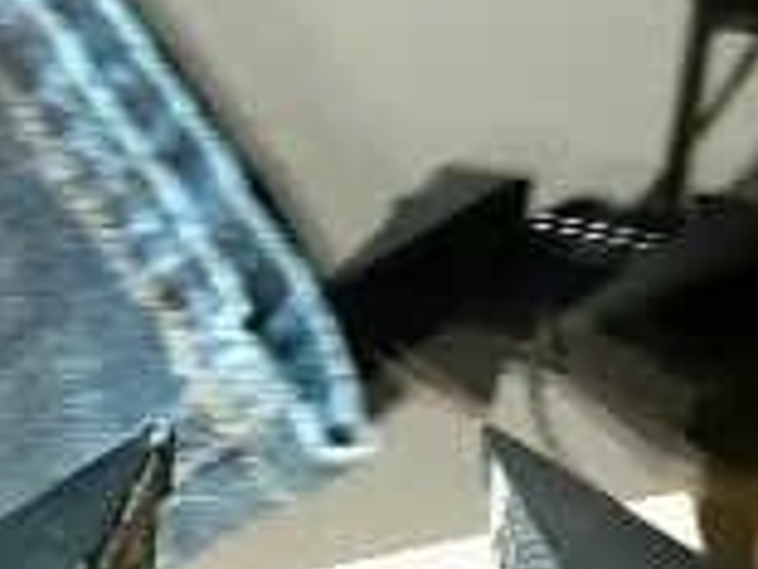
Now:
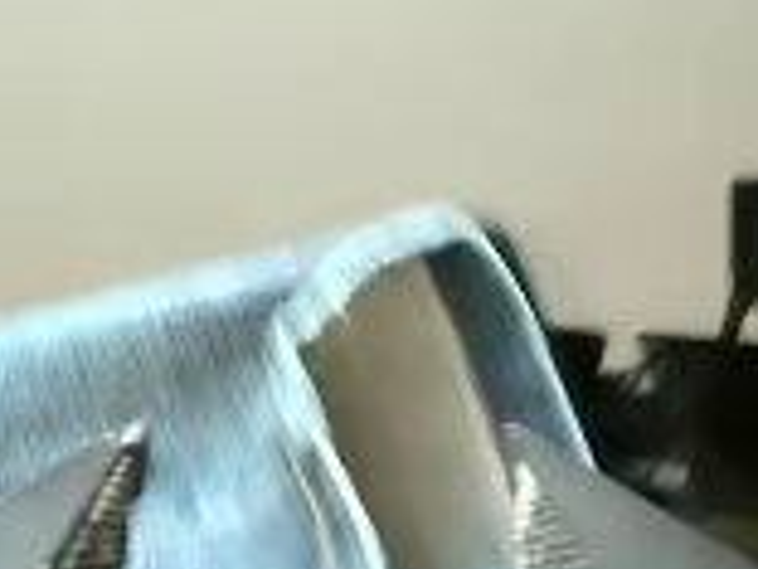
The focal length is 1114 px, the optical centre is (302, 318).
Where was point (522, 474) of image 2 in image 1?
on the gripper
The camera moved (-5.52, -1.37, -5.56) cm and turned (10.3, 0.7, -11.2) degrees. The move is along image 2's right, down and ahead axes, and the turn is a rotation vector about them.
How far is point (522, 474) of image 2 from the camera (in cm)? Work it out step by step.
Match in image 1: it moves with the camera, so can't triangulate
Depth ≈ 15.3 cm
